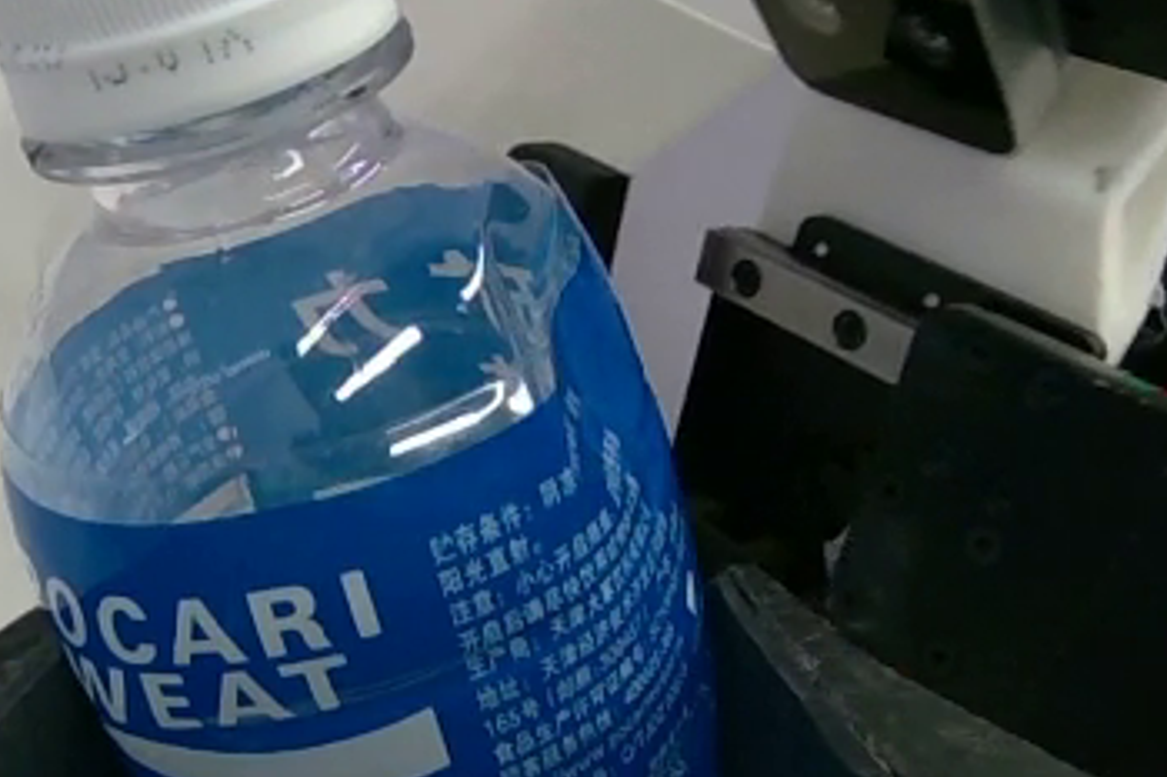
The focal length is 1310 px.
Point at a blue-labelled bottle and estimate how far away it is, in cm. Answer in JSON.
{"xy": [368, 728], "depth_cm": 10.1}
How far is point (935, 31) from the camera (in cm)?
15.8
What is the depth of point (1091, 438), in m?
0.153
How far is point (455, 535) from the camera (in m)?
0.097
